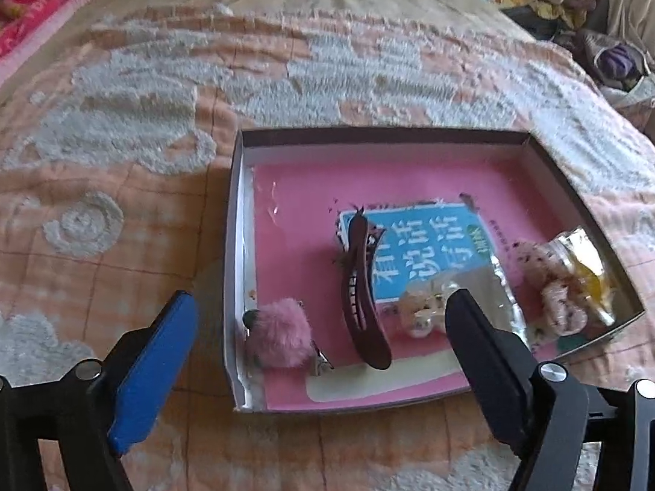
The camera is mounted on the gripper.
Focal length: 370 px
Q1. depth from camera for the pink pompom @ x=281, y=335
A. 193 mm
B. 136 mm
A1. A

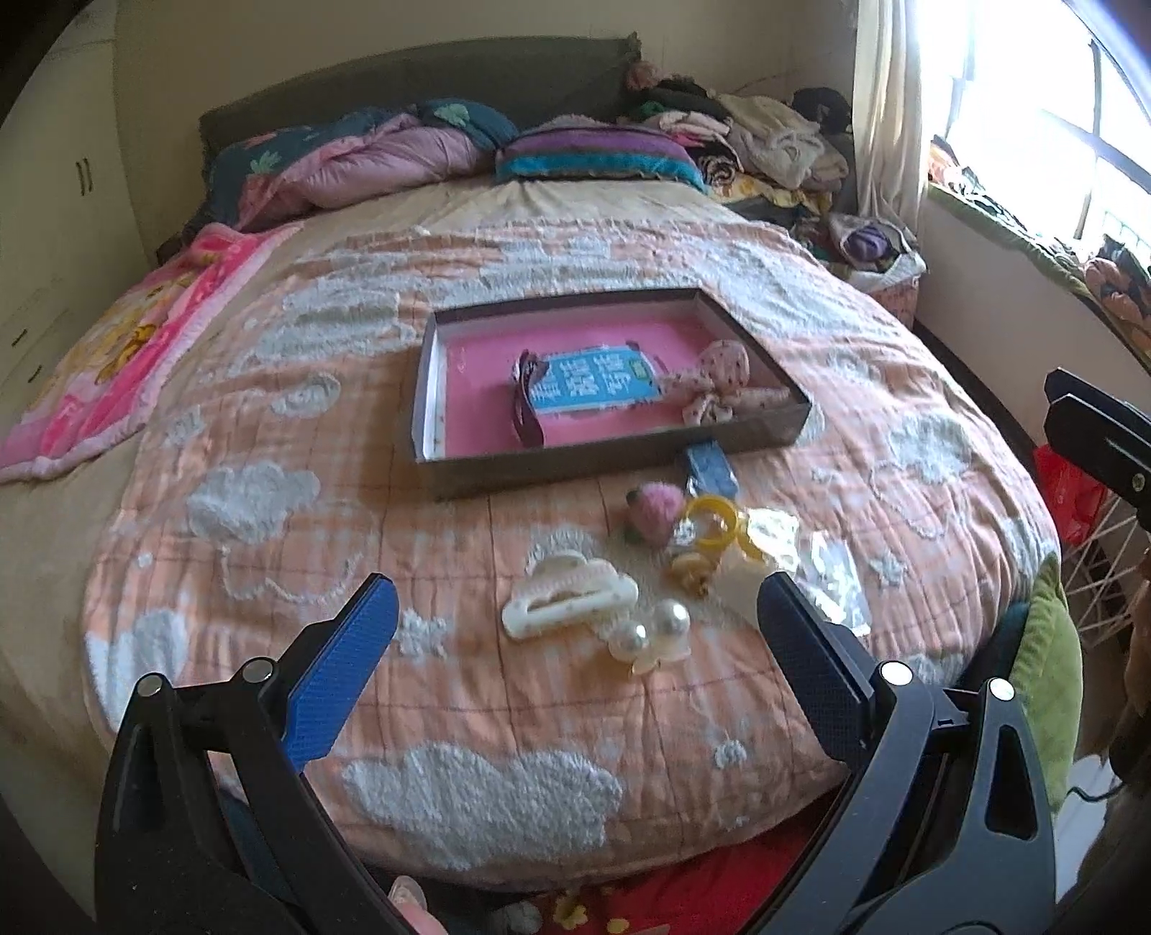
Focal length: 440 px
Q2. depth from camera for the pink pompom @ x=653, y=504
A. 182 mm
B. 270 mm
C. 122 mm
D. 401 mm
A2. B

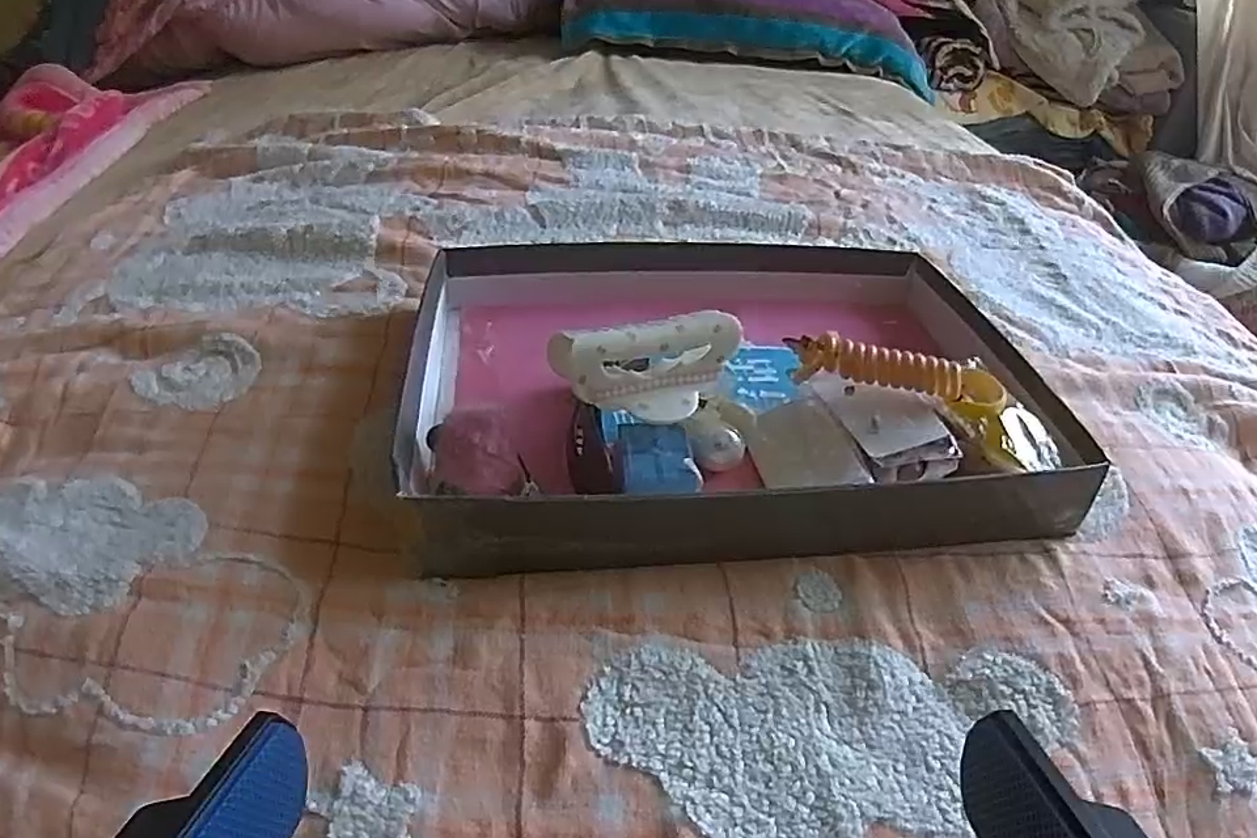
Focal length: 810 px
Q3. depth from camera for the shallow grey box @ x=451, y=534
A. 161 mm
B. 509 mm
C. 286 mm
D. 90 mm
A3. C

